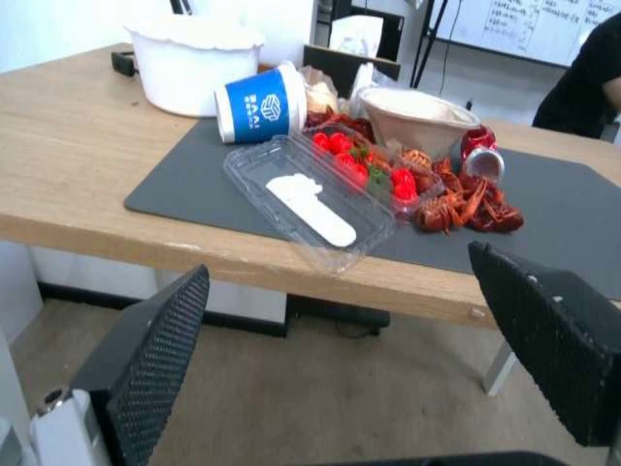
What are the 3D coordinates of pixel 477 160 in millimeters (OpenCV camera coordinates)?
(226, -83, 430)

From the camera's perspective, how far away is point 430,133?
442 mm

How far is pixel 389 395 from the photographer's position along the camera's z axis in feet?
3.58

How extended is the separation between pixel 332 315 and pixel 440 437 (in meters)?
0.48

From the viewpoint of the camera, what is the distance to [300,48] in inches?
30.15

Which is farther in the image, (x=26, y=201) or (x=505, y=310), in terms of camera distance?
(x=26, y=201)

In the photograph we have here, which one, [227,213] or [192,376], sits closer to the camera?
[227,213]

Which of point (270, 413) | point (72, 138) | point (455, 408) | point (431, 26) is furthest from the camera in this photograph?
point (431, 26)

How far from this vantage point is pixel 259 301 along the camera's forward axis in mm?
1132

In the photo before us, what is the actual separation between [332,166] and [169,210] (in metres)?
0.19

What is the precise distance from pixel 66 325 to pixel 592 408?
54.41 inches

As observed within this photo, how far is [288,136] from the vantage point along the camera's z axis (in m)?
0.42

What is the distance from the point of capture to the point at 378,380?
1126mm

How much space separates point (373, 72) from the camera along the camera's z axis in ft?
1.78

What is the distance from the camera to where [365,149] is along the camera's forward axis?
401mm

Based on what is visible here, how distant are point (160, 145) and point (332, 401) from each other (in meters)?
0.85

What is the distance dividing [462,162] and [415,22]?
7.782ft

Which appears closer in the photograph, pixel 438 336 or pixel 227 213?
pixel 227 213

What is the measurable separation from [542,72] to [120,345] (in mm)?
3493

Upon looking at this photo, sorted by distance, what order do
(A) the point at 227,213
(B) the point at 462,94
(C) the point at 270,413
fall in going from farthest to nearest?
1. (B) the point at 462,94
2. (C) the point at 270,413
3. (A) the point at 227,213

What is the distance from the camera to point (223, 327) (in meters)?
1.18

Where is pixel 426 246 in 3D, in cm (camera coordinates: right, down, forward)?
(11.9, 0.5, 32.8)

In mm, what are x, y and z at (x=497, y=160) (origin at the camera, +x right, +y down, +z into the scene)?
(250, -81, 423)
